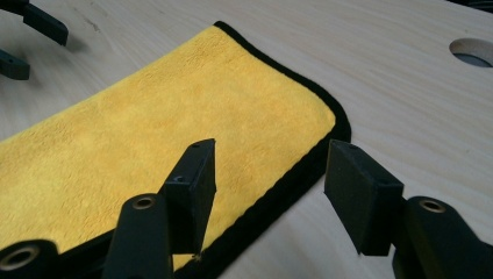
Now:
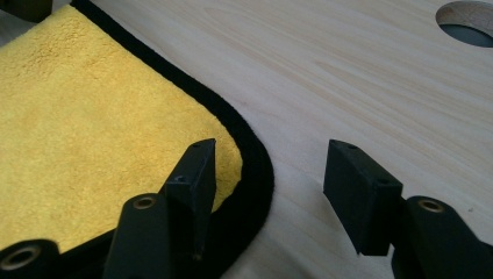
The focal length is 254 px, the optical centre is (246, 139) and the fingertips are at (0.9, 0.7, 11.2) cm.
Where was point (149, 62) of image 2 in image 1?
[267, 62]
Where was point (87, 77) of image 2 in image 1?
[226, 69]
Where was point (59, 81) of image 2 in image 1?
[209, 70]
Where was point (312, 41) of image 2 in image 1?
[366, 57]
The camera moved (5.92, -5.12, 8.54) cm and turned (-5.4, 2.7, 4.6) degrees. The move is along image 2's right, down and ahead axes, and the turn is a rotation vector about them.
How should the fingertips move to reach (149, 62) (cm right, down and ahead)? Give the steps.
In image 1: (267, 62)
Lens distortion: small
With the camera's turn undone = (267, 62) rotated by (5.4, -2.7, -4.6) degrees = (248, 34)
Disparity in x = 248 − 149 = 99 px
Pixels from centre = 248 − 246 = 2 px
Depth = (focal length × move right − pixels from centre × move ahead) / disparity = (254 × 5.92 − 2 × 8.54) / 99 = (1503.68 − 17.08) / 99 = 1486.6 / 99 = 15.0 cm
Right of the camera = (x − centre x) × depth / focal length = (149 − 246) × 15.0 / 254 = -5.7 cm
Down from the camera = (y − centre y) × depth / focal length = (62 − 139) × 15.0 / 254 = -4.5 cm
From the fingertips = (right, down, depth) − fingertips = (-5.7, -4.5, 15.0) − (0.9, 0.7, 11.2) = (-6.6, -5.2, 3.8) cm
Would the fingertips close on that exact spot? no
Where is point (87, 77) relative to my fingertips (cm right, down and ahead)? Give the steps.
In image 1: (226, 69)
Lens distortion: small
With the camera's turn undone = (226, 69) rotated by (5.4, -2.7, -4.6) degrees = (206, 44)
Disparity in x = 206 − 87 = 119 px
Pixels from centre = 206 − 246 = -40 px
Depth = (focal length × move right − pixels from centre × move ahead) / disparity = (254 × 5.92 − (-40) × 8.54) / 119 = (1503.68 − (-341.6)) / 119 = 1845.28 / 119 = 15.5 cm
Right of the camera = (x − centre x) × depth / focal length = (87 − 246) × 15.5 / 254 = -9.7 cm
Down from the camera = (y − centre y) × depth / focal length = (77 − 139) × 15.5 / 254 = -3.8 cm
From the fingertips = (right, down, depth) − fingertips = (-9.7, -3.8, 15.5) − (0.9, 0.7, 11.2) = (-10.6, -4.5, 4.3) cm
Would the fingertips close on that exact spot? no
